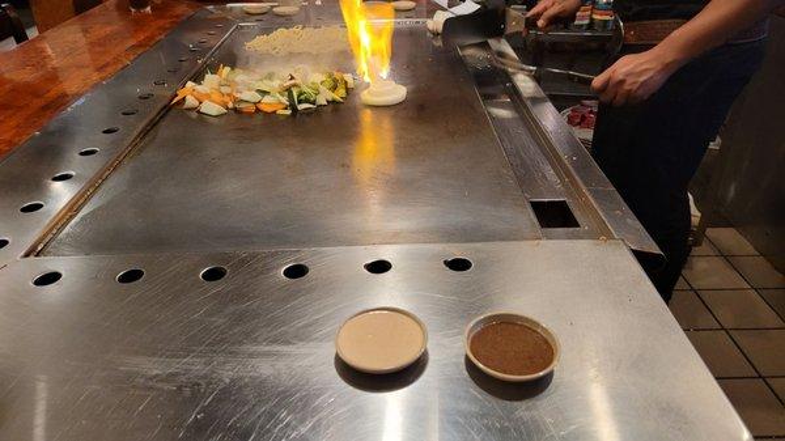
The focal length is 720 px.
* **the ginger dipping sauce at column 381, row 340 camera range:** 31.3 inches
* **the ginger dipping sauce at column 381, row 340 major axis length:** 4.0 inches
